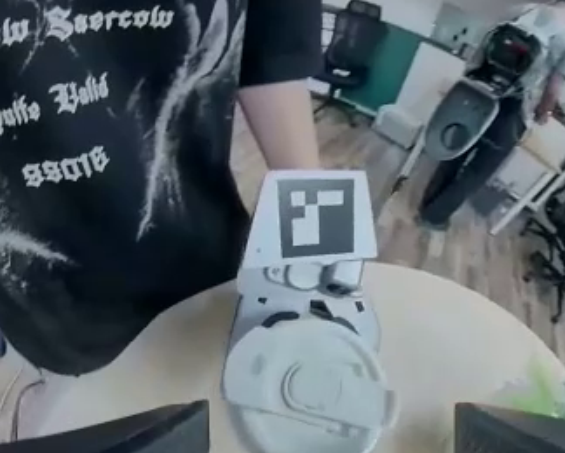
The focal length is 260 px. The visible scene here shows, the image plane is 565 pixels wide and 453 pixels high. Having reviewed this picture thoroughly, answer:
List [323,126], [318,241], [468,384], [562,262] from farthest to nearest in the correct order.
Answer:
[323,126] → [562,262] → [468,384] → [318,241]

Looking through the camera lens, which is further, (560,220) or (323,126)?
(323,126)

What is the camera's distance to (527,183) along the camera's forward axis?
5.888ft

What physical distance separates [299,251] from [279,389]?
87mm

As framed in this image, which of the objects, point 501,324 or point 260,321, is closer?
point 260,321

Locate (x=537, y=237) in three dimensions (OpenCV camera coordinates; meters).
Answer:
(2.571, -0.002, 1.948)

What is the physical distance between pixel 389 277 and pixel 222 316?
27.4 cm

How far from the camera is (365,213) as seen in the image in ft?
0.57

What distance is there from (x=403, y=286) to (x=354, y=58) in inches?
122.43

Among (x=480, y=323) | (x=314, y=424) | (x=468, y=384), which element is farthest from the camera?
(x=480, y=323)

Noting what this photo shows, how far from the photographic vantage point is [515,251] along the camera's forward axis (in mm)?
1723

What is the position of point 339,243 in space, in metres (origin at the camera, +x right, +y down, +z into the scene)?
(0.037, 0.011, 0.172)

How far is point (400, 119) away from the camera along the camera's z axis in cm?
254.4

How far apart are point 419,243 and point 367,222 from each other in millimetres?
1675

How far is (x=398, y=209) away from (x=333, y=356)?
74.72 inches

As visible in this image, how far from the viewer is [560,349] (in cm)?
110.4

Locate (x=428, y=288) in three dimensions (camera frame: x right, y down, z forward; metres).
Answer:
(0.254, 0.103, 0.405)

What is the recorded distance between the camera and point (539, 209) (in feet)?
6.69

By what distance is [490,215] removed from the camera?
1.98m

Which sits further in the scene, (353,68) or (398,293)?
(353,68)

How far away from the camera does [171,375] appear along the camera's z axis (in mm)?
274

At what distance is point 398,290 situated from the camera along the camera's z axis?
39.5cm

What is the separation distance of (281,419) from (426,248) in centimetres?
176.5
